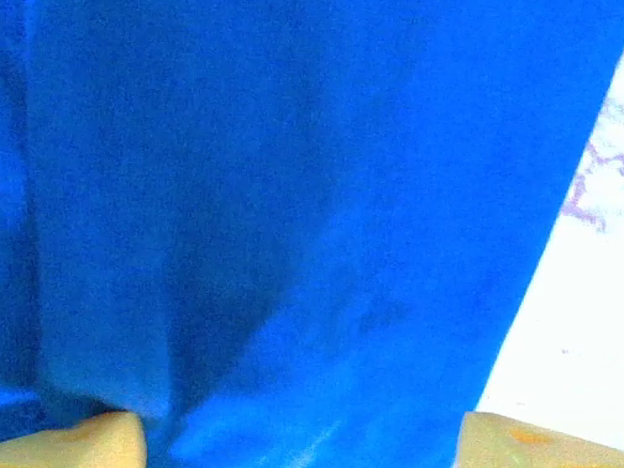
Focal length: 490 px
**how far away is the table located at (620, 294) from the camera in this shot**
Estimated at 5.9 inches.

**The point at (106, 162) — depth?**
About 2.9 inches from the camera.

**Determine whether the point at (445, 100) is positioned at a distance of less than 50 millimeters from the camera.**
nope

